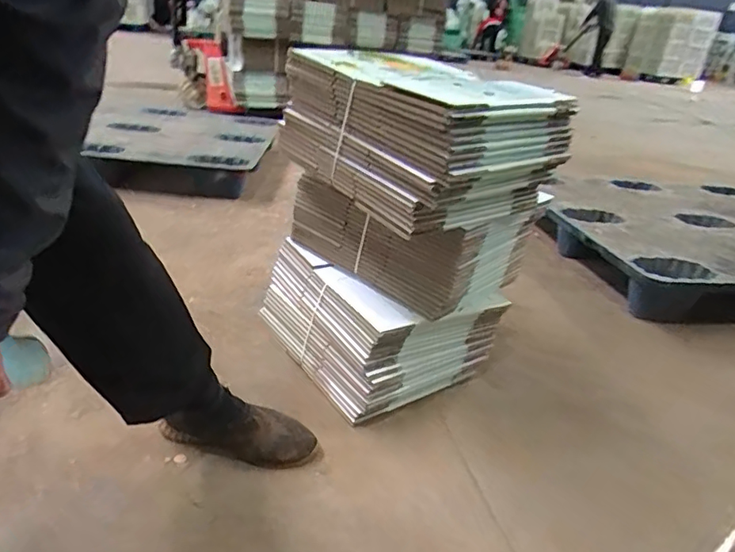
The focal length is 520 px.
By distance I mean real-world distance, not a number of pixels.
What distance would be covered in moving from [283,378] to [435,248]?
434mm

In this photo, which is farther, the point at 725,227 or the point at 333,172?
the point at 725,227

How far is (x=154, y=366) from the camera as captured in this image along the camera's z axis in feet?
2.253

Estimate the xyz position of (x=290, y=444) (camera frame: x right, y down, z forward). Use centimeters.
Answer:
(-12.8, 27.8, 86.1)

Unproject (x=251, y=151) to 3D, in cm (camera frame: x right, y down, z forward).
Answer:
(-53.4, -57.4, 239.9)

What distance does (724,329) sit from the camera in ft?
4.817

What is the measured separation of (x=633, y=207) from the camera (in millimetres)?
2006

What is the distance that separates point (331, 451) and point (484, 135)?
588mm

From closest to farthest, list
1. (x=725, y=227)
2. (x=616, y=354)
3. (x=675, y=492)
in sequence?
1. (x=675, y=492)
2. (x=616, y=354)
3. (x=725, y=227)

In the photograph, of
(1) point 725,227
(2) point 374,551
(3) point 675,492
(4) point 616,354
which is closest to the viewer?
(2) point 374,551

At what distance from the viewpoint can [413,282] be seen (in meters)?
0.960

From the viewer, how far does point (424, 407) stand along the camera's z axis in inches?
40.33

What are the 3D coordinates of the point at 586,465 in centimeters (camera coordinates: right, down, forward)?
(40.9, 35.3, 97.4)

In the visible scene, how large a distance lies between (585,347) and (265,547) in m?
0.918

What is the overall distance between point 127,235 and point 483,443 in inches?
28.66

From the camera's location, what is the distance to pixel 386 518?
2.668 feet

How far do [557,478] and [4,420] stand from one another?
978 millimetres

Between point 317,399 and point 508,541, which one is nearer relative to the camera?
point 508,541

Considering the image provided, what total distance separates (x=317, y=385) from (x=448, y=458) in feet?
0.969

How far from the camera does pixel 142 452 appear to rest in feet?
2.841

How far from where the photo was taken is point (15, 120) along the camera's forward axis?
37.8 centimetres

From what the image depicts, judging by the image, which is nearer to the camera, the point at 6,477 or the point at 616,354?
the point at 6,477

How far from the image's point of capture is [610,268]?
1.651 metres
